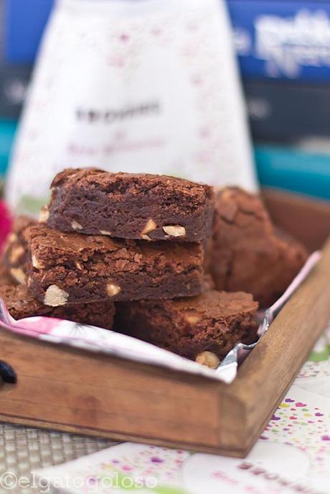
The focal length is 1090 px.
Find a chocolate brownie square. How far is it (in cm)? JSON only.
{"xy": [105, 268], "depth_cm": 34.6}
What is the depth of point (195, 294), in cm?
35.9
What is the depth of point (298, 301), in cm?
38.0
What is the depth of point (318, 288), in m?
0.395
